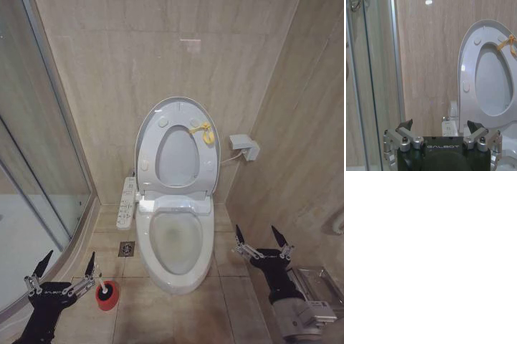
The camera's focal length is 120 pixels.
**Question:** Verify: pixel (363,30) has smaller depth from the camera than pixel (499,34). (Y/N)
**Answer:** Y.

**Question:** I need the actual distance from the raised lid near (493,86) to pixel (461,86), not the on-screen one.
**Answer:** About 21.4 centimetres.

**Question:** camera-to-pixel (436,13) minus camera-to-pixel (461,86)?
**Answer:** About 30.0 centimetres.

